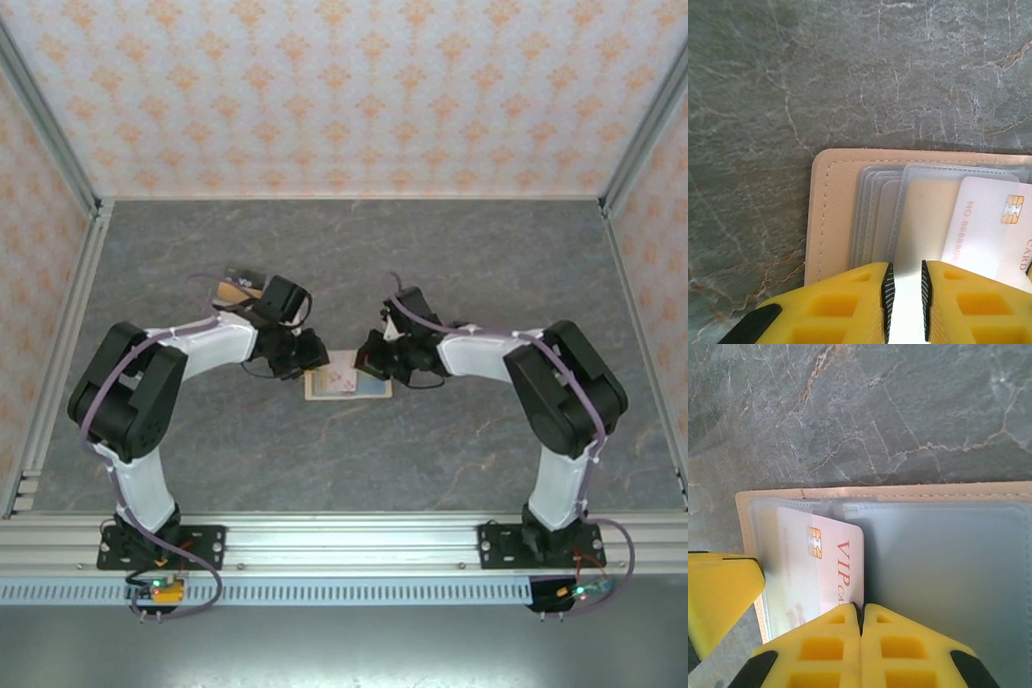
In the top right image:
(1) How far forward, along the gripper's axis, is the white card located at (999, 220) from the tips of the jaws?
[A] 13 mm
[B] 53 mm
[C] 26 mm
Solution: C
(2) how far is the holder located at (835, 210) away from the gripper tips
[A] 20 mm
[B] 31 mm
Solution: B
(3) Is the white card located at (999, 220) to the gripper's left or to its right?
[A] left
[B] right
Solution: B
